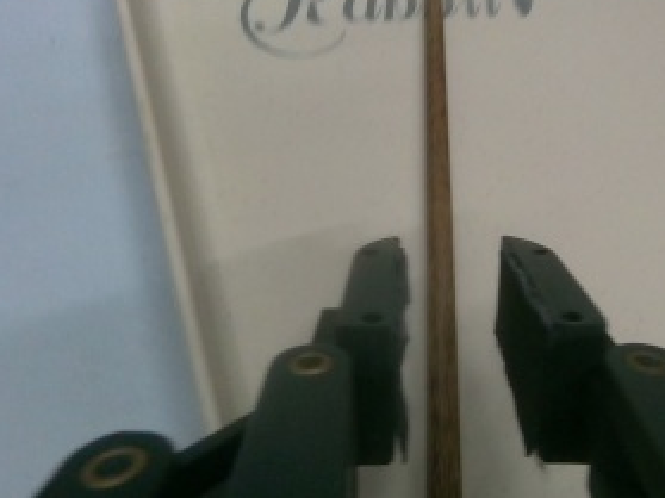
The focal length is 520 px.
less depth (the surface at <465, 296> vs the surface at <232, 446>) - The surface at <232, 446>.
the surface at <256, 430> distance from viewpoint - 6.0 centimeters.
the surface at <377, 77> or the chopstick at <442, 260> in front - The chopstick at <442, 260>.
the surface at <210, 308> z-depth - 11.6 centimeters.
